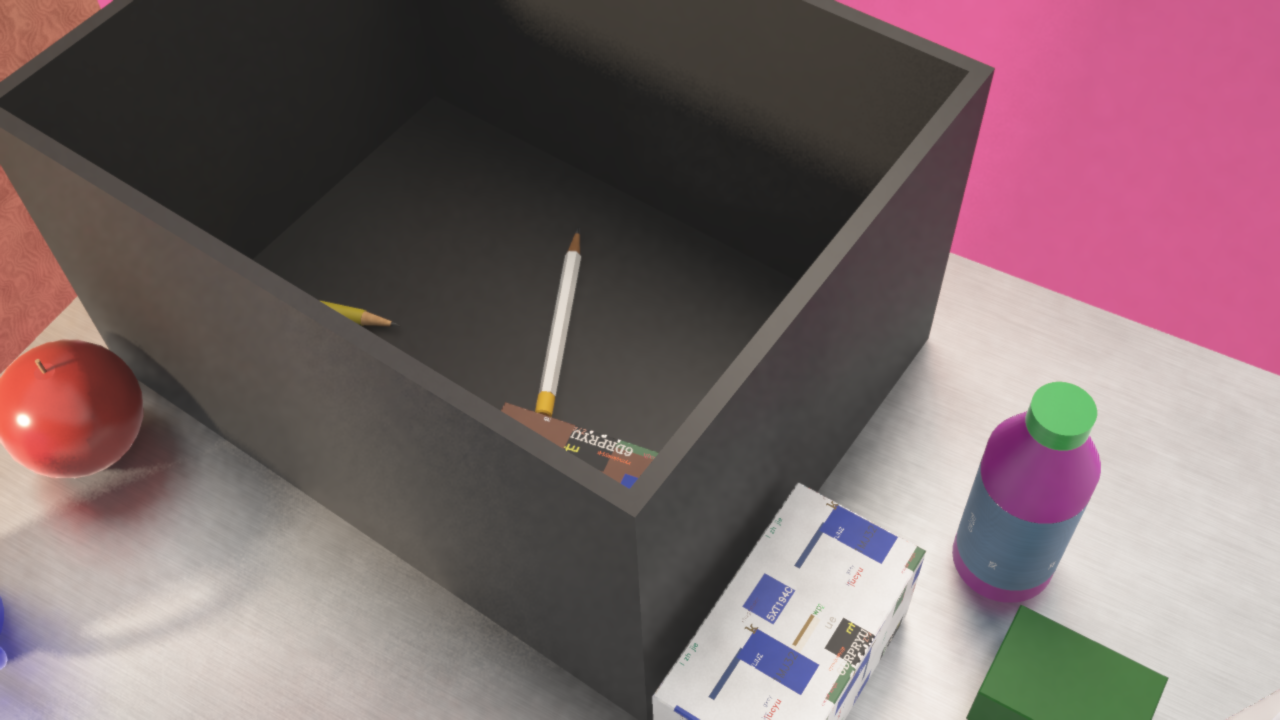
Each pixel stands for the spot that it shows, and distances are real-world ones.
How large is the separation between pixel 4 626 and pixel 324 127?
14.07 inches

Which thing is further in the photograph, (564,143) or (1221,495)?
(564,143)

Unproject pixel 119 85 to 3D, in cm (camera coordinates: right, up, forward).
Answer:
(-27.7, 14.6, 72.2)

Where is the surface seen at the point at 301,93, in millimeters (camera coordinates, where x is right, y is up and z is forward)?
(-211, 166, 847)

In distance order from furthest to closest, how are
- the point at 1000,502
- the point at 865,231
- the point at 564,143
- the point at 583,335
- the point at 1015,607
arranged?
the point at 564,143, the point at 583,335, the point at 1015,607, the point at 1000,502, the point at 865,231

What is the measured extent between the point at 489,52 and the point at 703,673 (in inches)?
17.73

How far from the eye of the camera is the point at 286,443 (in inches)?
28.89

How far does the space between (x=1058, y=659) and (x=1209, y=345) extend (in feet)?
3.35

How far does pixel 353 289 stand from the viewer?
0.87m

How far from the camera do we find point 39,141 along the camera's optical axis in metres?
0.65

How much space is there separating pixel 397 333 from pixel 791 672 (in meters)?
0.35

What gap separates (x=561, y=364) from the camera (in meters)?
0.83

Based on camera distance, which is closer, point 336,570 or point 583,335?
point 336,570

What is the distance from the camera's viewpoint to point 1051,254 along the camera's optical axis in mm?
1658

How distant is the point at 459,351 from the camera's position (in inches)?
32.89

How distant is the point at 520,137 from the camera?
938mm

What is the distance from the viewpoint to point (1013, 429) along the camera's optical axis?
2.139ft
